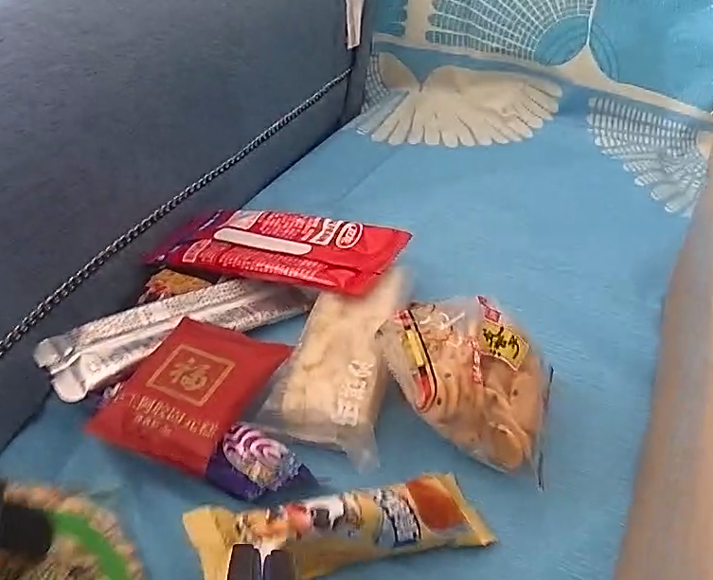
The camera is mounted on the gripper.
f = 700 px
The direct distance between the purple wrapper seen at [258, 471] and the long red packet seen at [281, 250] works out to 145 mm.
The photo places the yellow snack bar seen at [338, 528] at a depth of 234 mm.
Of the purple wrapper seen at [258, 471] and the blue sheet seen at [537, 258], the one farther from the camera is the blue sheet.
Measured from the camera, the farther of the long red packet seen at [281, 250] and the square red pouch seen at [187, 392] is the long red packet.
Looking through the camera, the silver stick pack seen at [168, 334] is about 324 mm away.
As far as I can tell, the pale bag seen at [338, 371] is 303 mm from the camera.
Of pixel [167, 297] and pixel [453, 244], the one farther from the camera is pixel [453, 244].
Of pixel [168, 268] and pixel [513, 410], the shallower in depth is pixel [513, 410].
